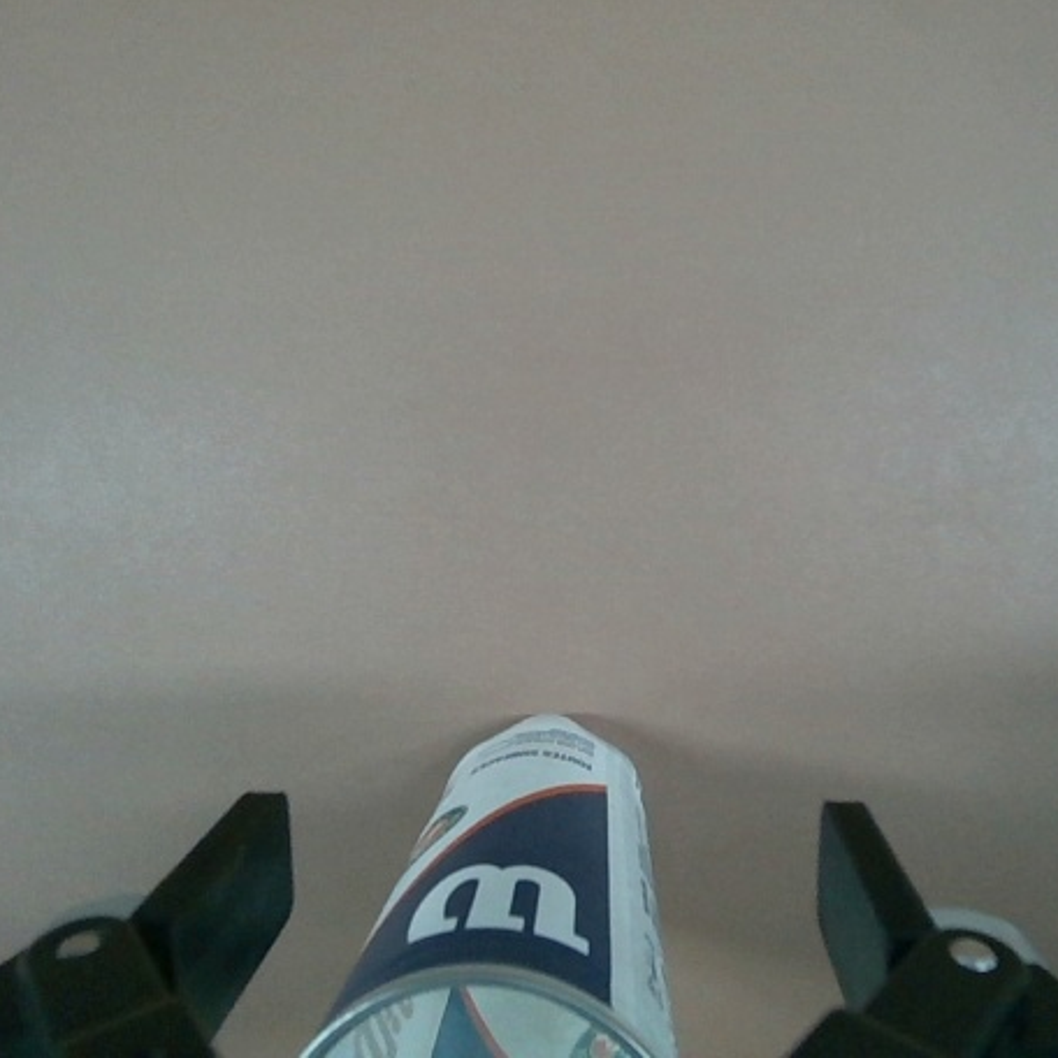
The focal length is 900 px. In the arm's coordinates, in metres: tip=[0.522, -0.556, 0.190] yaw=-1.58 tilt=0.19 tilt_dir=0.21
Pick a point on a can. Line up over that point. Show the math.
Can: at (516, 940)
Going straight down, the gripper lands at: (609, 715)
Offset right in the picture: about -0.012 m
Offset up in the picture: about -0.025 m
Picture right, in the arm's axes = (cos(yaw), sin(yaw)) = (cos(-1.58), sin(-1.58)) = (-0.009, -1.000)
Picture up, in the arm's axes = (-sin(yaw), cos(yaw)) = (1.000, -0.009)
Move = offset right * picture right + offset up * picture up = -0.012 * (-0.009, -1.000) + (-0.025) * (1.000, -0.009) = (-0.025, 0.012) m
New position = tip + move = (0.522, -0.556) + (-0.025, 0.012) = (0.497, -0.544) m
Distance to move = sqrt((-0.025)^2 + 0.012^2) = 0.028 m
Lined up before the move (within 0.02 m)? 0.028 >= 0.02, so no
